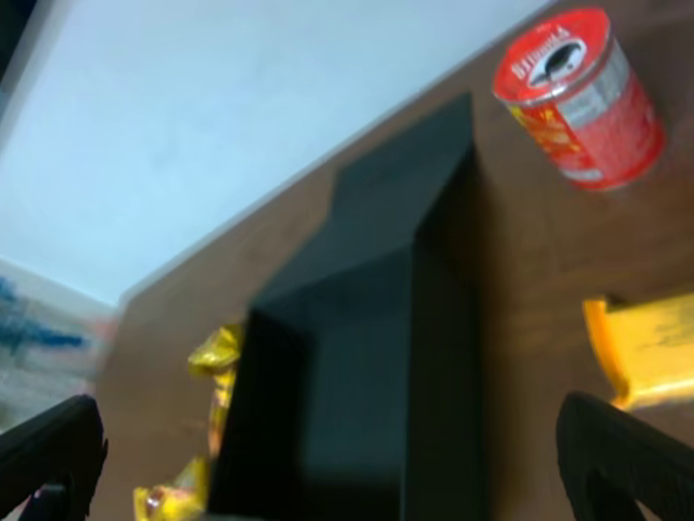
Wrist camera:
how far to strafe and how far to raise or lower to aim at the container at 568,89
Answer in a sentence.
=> You'd go 13.8 cm right and 4.9 cm up.
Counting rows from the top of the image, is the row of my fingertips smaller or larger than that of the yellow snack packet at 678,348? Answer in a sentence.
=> The row number is larger for the fingertips.
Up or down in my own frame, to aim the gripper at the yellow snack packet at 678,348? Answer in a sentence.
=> You'd move down.
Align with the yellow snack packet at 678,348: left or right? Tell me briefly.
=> right
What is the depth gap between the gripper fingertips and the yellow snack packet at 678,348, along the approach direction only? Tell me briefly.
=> Around 12.2 cm to go.
